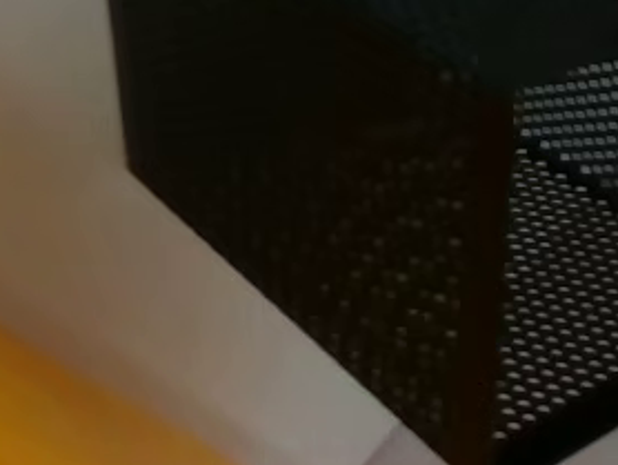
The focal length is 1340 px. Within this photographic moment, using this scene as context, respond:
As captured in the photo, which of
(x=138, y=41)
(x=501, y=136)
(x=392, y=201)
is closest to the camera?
(x=501, y=136)

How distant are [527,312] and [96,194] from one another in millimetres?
93

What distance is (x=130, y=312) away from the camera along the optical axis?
0.971ft

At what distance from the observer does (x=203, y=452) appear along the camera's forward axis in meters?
0.322

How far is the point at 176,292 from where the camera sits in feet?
0.988

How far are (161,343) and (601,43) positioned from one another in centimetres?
15.9

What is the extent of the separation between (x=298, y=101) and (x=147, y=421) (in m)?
0.121

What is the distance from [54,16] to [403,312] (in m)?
0.092

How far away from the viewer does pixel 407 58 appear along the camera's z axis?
0.579 ft

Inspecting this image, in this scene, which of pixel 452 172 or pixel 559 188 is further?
pixel 559 188

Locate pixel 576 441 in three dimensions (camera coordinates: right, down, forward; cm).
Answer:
(4.1, 3.2, 21.0)

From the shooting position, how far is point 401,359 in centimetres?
20.7

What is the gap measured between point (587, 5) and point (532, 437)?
68 millimetres

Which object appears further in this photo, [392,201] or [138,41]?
[138,41]

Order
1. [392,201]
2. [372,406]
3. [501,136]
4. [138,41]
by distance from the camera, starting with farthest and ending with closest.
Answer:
[372,406] > [138,41] > [392,201] > [501,136]

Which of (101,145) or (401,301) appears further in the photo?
(101,145)

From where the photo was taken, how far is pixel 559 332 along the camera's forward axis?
0.751ft

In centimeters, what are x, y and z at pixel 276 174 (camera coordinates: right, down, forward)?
(-0.5, -0.9, 22.0)

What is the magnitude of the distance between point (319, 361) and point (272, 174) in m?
0.128

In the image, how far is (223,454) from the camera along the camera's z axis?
337 mm

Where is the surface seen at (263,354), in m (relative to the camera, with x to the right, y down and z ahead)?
(-0.011, 0.029, 0.329)

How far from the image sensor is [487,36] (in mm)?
173

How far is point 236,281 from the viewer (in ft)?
1.019
